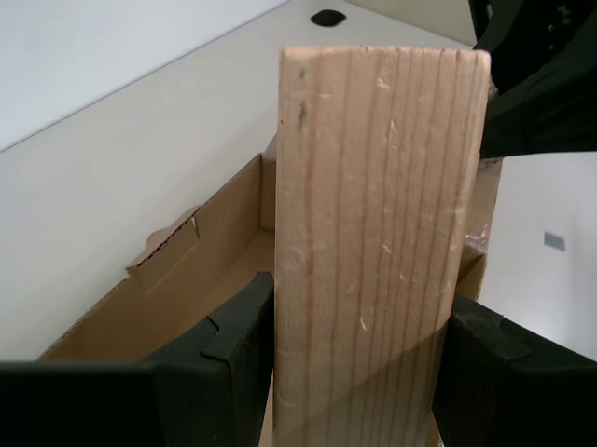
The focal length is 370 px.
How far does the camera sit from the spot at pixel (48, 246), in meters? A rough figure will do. 0.35 m
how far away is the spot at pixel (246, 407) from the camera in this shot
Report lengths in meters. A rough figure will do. 0.07 m
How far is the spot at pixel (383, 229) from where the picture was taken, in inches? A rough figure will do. 3 in
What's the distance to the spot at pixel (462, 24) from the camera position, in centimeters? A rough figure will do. 73 cm
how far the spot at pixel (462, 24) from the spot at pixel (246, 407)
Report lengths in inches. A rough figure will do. 34 in
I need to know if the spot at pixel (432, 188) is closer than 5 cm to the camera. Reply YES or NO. NO
